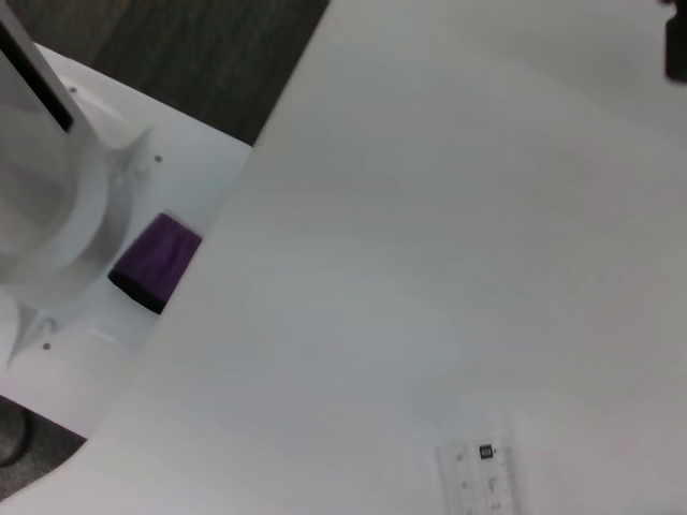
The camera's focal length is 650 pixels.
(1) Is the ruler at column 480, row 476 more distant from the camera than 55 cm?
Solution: no
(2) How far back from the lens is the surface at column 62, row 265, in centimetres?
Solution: 68.4 cm
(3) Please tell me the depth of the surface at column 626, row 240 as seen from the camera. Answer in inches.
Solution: 11.6 in
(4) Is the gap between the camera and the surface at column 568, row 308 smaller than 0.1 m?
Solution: no
